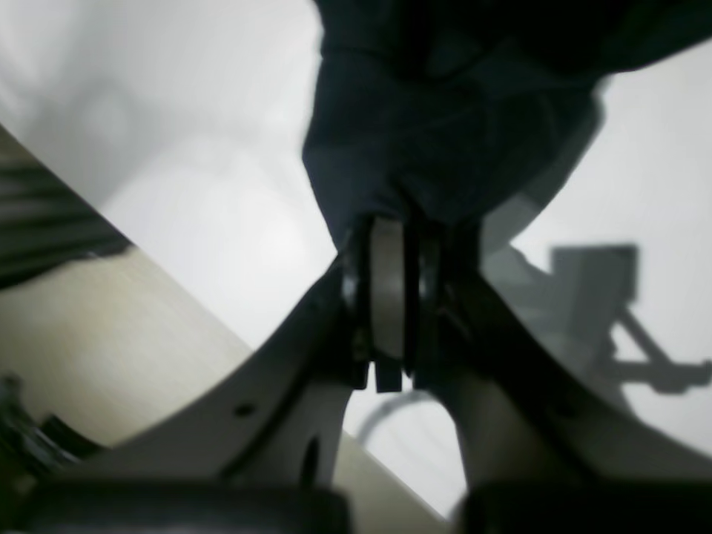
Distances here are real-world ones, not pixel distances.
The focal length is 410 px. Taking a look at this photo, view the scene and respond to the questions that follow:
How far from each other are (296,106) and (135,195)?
12.1 cm

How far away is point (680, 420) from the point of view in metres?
0.194

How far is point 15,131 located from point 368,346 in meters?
0.306

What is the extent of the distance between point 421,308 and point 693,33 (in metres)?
0.171

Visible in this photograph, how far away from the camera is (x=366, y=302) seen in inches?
3.71

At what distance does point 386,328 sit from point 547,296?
0.139 m

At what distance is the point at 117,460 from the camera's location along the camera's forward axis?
5.1 cm

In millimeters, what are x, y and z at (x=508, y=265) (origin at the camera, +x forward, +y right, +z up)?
(201, 78, 1)

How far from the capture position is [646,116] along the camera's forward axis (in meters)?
0.164

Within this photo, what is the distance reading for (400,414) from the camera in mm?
250

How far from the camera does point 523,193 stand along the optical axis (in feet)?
0.611

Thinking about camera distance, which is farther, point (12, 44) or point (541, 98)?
point (12, 44)

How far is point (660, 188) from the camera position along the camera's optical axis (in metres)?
0.169

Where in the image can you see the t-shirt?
[441, 148]

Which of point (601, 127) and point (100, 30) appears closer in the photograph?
point (601, 127)

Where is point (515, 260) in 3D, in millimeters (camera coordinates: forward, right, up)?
(199, 81, 3)

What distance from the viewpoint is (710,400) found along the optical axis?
0.186 metres
